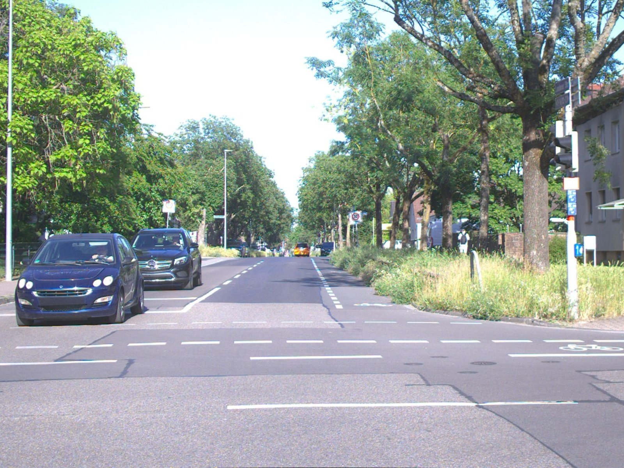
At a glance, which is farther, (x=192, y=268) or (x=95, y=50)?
(x=95, y=50)

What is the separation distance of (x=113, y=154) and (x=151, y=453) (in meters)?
35.4

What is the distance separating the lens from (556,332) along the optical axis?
760 inches

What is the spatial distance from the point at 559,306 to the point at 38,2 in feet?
87.4

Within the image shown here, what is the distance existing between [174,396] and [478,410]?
2714mm

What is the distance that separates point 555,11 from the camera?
29.4 m

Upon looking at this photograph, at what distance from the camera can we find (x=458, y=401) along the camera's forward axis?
38.0 feet

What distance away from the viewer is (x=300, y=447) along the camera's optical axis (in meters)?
9.09

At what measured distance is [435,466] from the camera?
8481 millimetres

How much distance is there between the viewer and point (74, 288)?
21.0 metres

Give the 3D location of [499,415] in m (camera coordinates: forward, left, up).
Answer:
(10.68, -1.50, -1.44)

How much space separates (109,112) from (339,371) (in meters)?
33.0

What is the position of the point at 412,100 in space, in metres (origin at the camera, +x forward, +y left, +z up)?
(45.92, -3.44, 4.55)

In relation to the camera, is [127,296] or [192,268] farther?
[192,268]

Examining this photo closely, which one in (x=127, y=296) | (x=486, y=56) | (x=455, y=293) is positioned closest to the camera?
(x=127, y=296)

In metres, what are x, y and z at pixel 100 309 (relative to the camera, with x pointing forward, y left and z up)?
(21.10, 3.35, -1.19)

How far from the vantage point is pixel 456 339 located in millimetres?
17866

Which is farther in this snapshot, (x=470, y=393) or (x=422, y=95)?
(x=422, y=95)

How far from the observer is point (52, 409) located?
36.6ft

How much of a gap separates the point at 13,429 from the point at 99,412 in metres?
1.15

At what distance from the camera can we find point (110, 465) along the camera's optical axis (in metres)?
8.53

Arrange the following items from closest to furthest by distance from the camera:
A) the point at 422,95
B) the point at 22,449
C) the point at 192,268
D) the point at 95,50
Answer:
1. the point at 22,449
2. the point at 192,268
3. the point at 95,50
4. the point at 422,95

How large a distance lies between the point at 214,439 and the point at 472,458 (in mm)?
1938
